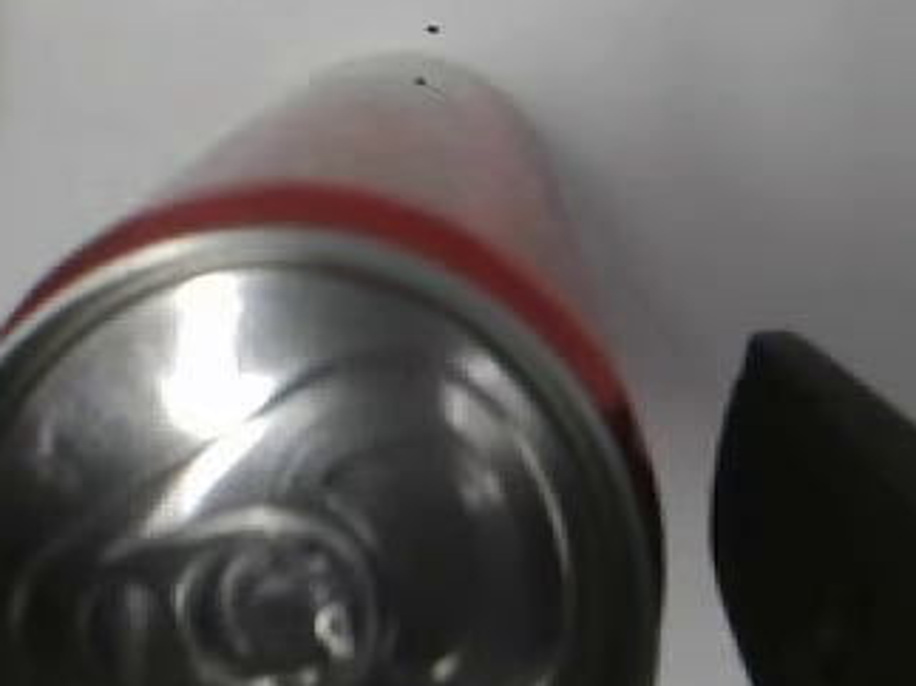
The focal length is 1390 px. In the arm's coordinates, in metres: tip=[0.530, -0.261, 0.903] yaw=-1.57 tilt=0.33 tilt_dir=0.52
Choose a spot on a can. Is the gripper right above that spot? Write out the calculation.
Can: at (287, 562)
Spot straight below the gripper: (347, 461)
Offset right in the image: about 0.001 m
Offset up in the image: about 0.004 m
Image right, in the arm's axes = (cos(yaw), sin(yaw)) = (cos(-1.57), sin(-1.57)) = (0.001, -1.000)
Image up, in the arm's axes = (-sin(yaw), cos(yaw)) = (1.000, 0.001)
Move = offset right * image right + offset up * image up = 0.001 * (0.001, -1.000) + 0.004 * (1.000, 0.001) = (0.004, -0.001) m
Goal = tip + move = (0.530, -0.261) + (0.004, -0.001) = (0.534, -0.262) m
Length of the move = sqrt(0.004^2 + (-0.001)^2) = 0.004 m
Lined up (within 0.02 m)? 0.004 < 0.02, so yes
